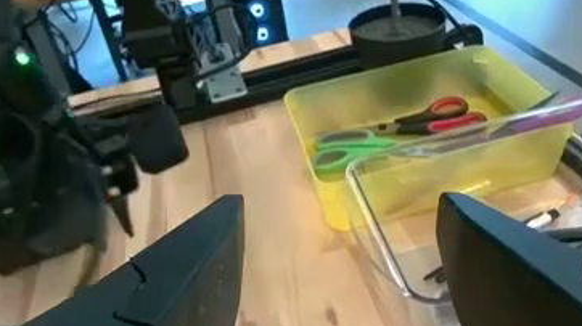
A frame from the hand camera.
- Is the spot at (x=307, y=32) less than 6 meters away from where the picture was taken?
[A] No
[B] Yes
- B
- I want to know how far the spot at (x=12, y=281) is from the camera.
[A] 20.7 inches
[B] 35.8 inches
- A
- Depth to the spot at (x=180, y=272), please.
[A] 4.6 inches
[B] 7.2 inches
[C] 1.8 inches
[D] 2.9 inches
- D
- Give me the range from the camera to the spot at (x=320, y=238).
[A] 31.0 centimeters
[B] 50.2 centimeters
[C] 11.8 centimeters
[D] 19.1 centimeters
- B
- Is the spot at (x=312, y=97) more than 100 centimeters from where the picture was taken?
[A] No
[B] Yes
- A
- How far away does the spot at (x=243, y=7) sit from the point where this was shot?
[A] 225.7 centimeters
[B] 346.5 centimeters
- A
